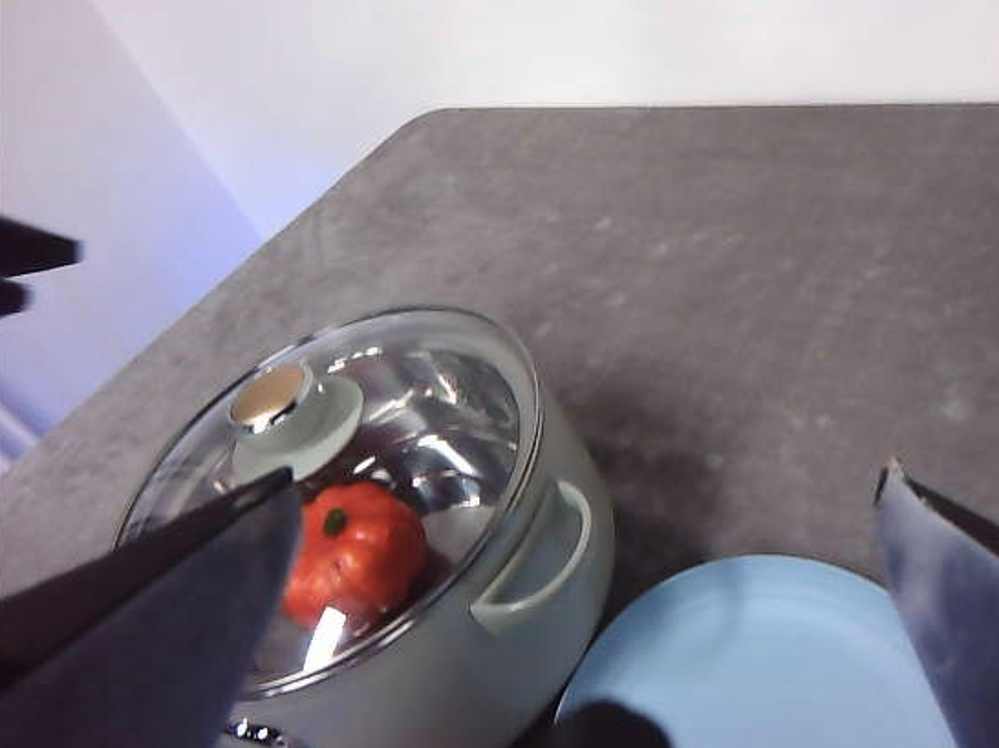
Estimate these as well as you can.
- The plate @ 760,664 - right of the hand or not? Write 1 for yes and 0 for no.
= 1
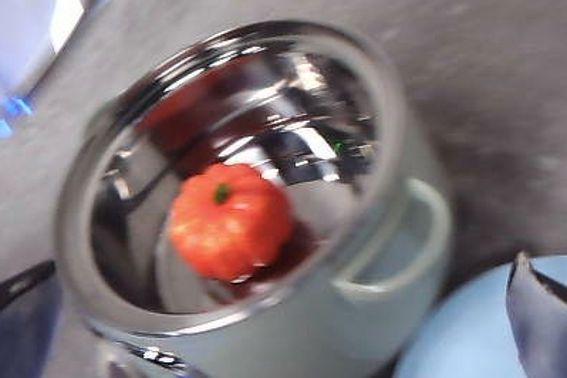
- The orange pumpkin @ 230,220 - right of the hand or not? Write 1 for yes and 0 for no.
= 0
